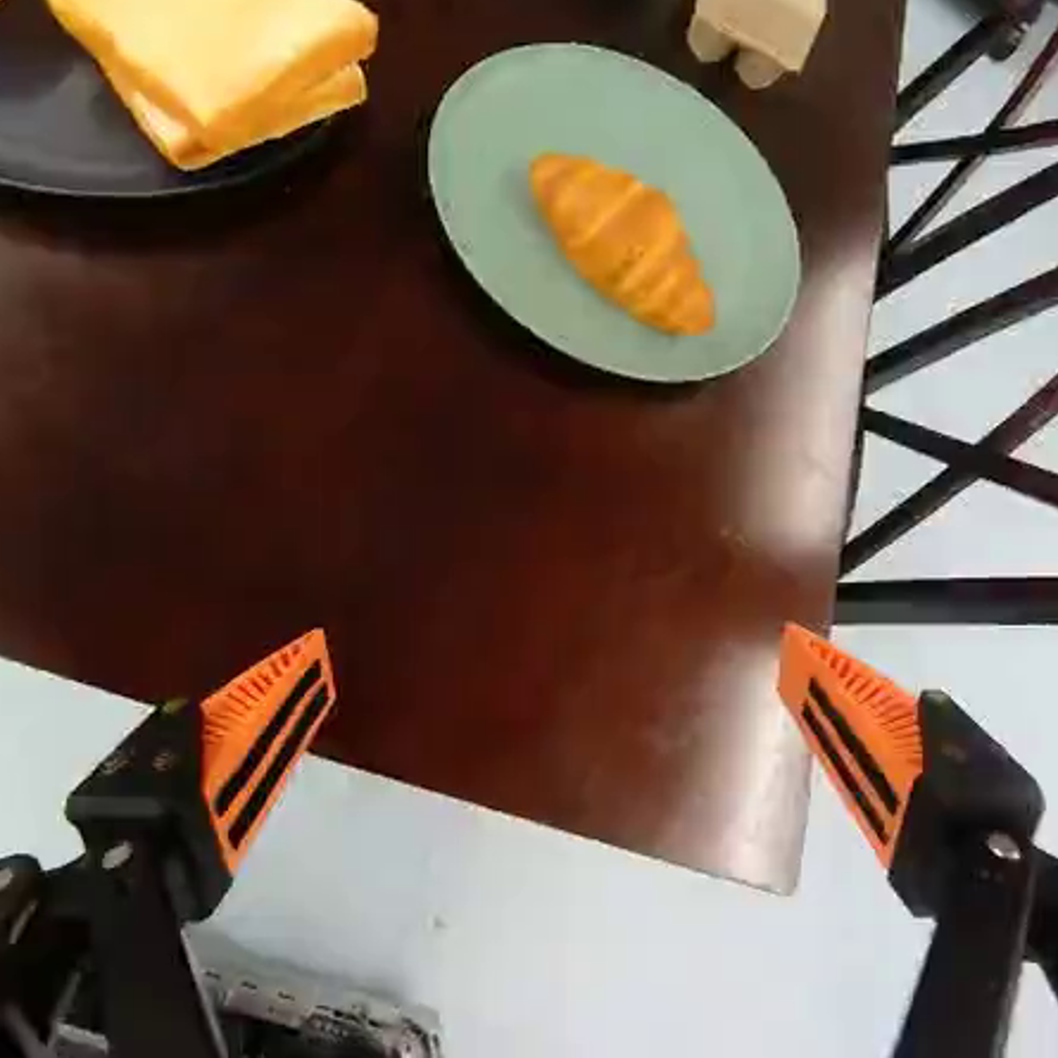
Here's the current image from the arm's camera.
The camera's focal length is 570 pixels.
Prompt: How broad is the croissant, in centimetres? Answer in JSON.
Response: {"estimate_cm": 6.5}

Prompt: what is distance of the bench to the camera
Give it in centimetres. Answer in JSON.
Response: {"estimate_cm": 28.9}

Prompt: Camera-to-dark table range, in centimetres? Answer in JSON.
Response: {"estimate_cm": 28.6}

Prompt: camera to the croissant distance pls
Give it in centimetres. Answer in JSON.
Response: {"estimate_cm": 32.5}

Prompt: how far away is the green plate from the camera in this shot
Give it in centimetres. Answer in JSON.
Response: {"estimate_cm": 34.1}

